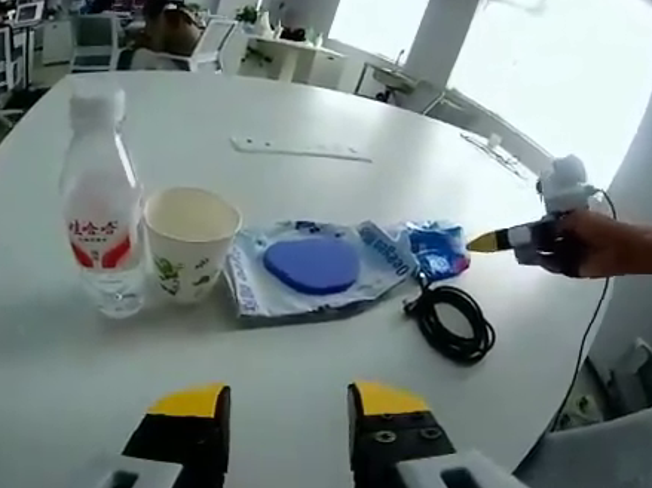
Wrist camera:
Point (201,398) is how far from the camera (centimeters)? 9.3 centimeters
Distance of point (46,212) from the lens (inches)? 9.9 inches
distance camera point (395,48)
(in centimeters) 320.8 centimeters
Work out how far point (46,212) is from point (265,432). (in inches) 12.9 inches
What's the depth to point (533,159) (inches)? 83.8 inches
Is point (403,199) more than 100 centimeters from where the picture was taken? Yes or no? no
